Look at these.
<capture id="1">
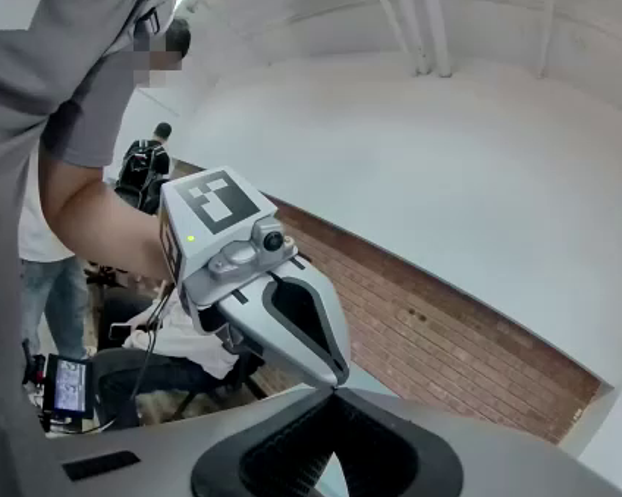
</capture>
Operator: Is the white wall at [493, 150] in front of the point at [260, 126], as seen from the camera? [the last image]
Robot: yes
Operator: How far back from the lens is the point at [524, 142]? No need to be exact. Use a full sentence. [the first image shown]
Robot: From the lens, the point at [524, 142] is about 80 centimetres away.
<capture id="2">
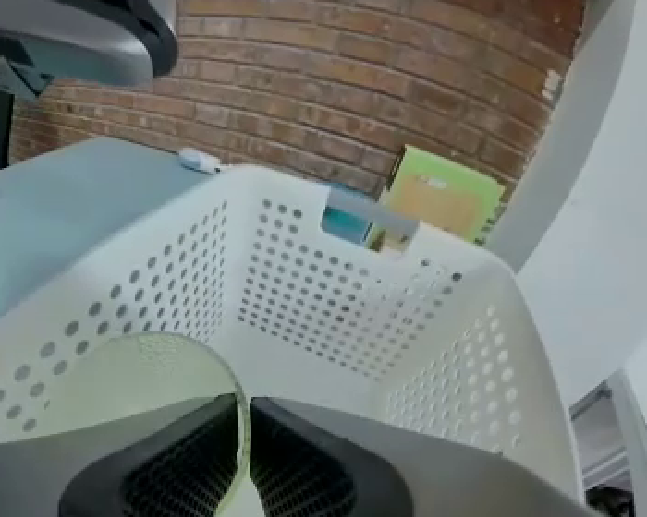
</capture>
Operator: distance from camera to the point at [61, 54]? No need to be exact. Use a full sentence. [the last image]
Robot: The camera is separated from the point at [61, 54] by 6 centimetres.
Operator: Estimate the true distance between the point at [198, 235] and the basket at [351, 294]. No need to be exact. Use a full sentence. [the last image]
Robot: A string stretched from the point at [198, 235] to the basket at [351, 294] would measure 15 centimetres.
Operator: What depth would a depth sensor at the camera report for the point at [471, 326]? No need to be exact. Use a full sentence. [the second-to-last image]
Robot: In camera coordinates, the point at [471, 326] has a depth of 88 centimetres.
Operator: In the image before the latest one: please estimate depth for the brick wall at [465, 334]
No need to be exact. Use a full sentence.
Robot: The brick wall at [465, 334] is at a depth of 88 centimetres.
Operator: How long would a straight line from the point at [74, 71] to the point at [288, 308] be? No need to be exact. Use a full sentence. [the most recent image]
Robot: The point at [288, 308] lies at a distance from the point at [74, 71] of about 27 centimetres.
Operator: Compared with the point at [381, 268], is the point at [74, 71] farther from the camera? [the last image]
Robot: no
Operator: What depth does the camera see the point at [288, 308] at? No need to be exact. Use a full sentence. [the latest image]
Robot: The estimated depth of the point at [288, 308] from the camera is 29 centimetres.
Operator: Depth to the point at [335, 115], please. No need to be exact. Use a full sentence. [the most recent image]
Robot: The point at [335, 115] has a depth from the camera of 60 centimetres.
